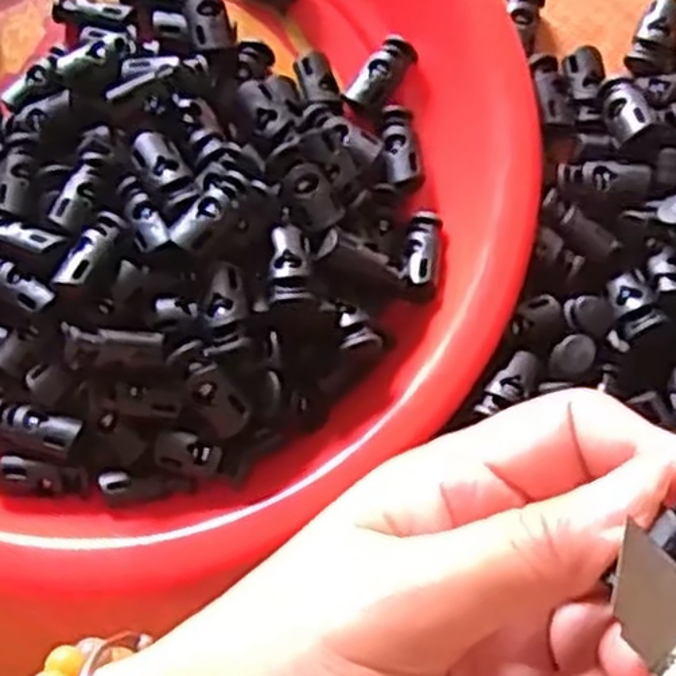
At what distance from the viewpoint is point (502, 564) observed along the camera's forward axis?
0.579 ft

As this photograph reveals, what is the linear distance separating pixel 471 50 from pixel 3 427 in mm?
186

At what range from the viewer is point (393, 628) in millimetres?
172

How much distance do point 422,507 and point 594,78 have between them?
0.594 ft

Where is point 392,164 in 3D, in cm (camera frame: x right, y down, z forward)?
(1.7, -5.4, 30.4)

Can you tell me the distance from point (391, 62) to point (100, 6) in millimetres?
97

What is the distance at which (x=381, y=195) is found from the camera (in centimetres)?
30.3

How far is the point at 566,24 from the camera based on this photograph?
1.079ft

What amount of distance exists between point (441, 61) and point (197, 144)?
87 mm

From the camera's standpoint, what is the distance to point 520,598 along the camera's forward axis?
0.581ft

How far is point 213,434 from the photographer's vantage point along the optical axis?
0.851 ft

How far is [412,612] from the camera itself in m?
0.17

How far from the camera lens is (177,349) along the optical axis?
0.845 ft

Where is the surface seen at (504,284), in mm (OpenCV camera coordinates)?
(48, -15, 279)

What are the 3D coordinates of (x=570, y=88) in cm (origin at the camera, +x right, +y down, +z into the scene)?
(7.6, -8.2, 31.7)

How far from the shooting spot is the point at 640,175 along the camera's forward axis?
0.29 metres
